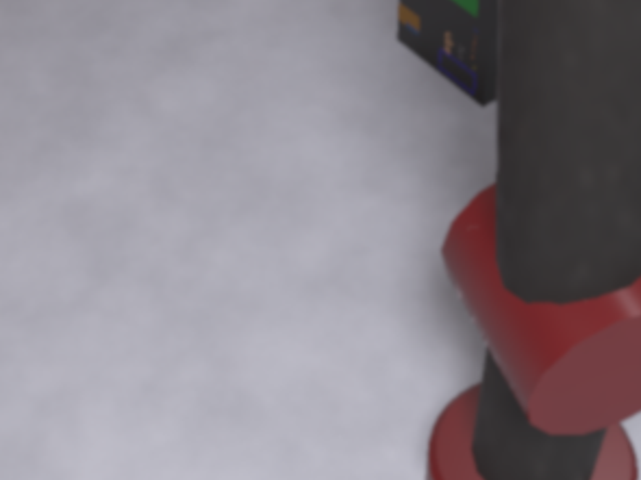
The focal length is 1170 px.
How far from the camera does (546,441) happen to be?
20.23 inches

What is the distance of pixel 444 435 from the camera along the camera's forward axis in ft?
1.91

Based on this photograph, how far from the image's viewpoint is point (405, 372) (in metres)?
0.65

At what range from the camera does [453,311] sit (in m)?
0.68

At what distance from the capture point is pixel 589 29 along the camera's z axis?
0.34 metres

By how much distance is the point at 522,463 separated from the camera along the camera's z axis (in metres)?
0.53

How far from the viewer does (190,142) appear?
2.551 feet

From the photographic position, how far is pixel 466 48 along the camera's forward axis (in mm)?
776
